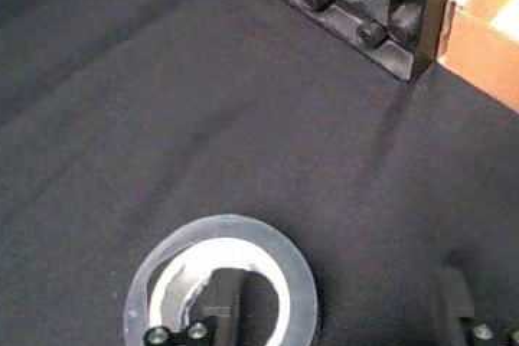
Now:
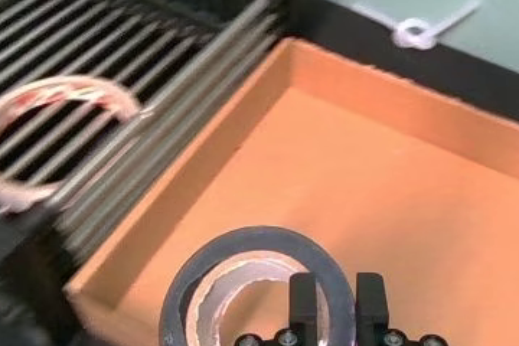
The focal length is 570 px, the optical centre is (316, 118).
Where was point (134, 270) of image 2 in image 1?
[491, 11]
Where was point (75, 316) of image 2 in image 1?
[438, 44]
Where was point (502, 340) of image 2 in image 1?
out of view
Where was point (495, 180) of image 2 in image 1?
out of view
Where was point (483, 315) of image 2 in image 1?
out of view
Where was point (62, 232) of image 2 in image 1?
out of view
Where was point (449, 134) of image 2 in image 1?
out of view
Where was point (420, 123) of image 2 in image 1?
out of view
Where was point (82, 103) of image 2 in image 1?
out of view
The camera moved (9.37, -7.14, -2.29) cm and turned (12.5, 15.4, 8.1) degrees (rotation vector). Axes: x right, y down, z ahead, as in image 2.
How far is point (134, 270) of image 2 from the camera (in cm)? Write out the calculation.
Same point in image 1: (491, 11)
Lens distortion: small
With the camera's turn undone = (491, 11) rotated by (-12.5, -15.4, -8.1) degrees = (324, 127)
Shift in x = 324 - 134 = 190 px
Pixels from centre = 324 - 316 = 8 px
Depth = (focal length * move right - pixels from centre * move ahead) / shift = (570 * 9.37 - 8 * (-2.29)) / 190 = (5340.9 - (-18.32)) / 190 = 5359.22 / 190 = 28.2 cm
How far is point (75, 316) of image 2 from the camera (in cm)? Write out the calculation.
Same point in image 1: (438, 44)
Lens distortion: small
With the camera's turn undone = (438, 44) rotated by (-12.5, -15.4, -8.1) degrees = (280, 164)
Shift in x = 280 - 75 = 205 px
Pixels from centre = 280 - 316 = -36 px
Depth = (focal length * move right - pixels from centre * move ahead) / shift = (570 * 9.37 - (-36) * (-2.29)) / 205 = (5340.9 - 82.44) / 205 = 5258.46 / 205 = 25.7 cm
